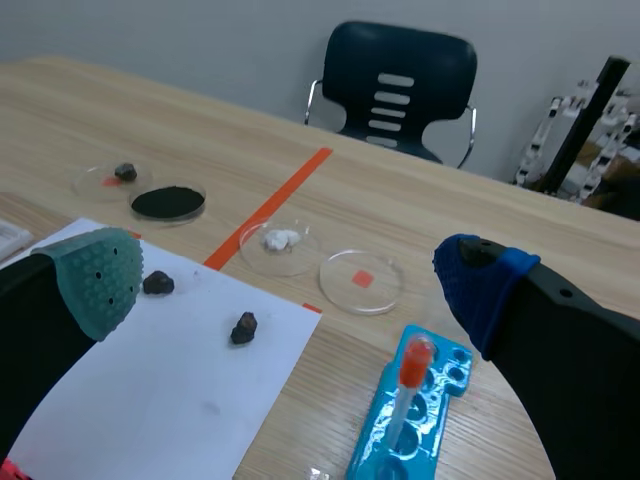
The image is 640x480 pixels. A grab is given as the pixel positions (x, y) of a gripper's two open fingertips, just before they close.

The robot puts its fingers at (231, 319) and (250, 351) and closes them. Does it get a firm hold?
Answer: Yes

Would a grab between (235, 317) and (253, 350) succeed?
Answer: Yes

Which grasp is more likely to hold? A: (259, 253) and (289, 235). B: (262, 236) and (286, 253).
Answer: B

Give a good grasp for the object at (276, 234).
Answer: [[280, 263], [286, 225]]

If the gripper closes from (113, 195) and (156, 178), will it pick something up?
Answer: No

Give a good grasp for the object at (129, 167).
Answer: [[101, 179], [151, 174]]

